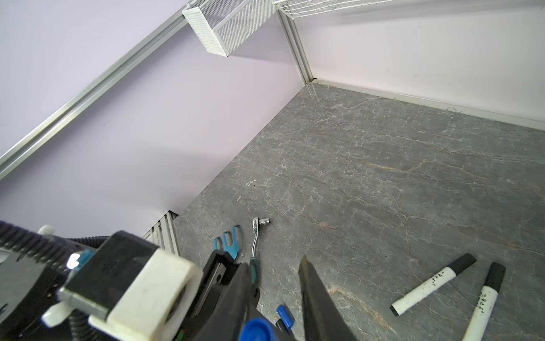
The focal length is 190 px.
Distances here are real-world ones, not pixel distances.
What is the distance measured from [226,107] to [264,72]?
0.182m

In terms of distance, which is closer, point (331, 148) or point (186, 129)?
point (331, 148)

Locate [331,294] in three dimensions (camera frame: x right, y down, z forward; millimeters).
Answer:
(97, 214, 335)

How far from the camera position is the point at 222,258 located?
0.566ft

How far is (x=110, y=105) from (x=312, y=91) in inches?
24.04

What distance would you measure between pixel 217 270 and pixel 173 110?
0.541 metres

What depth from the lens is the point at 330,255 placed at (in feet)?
1.214

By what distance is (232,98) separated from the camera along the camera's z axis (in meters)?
0.659

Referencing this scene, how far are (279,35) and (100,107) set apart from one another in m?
0.568

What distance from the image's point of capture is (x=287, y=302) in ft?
1.181

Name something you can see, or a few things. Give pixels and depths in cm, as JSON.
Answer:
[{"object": "ratchet wrench", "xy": [256, 236], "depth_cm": 45.2}, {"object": "blue pen cap", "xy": [255, 330], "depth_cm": 7.8}]

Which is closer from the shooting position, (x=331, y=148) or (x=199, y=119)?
(x=331, y=148)

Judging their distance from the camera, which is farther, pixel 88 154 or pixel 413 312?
pixel 88 154

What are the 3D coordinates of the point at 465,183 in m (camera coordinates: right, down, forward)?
(0.331, 0.032, 0.334)

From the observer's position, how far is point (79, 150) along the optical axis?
49.7cm

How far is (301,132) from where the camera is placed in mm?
608

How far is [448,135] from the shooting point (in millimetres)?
392

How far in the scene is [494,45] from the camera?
328 mm
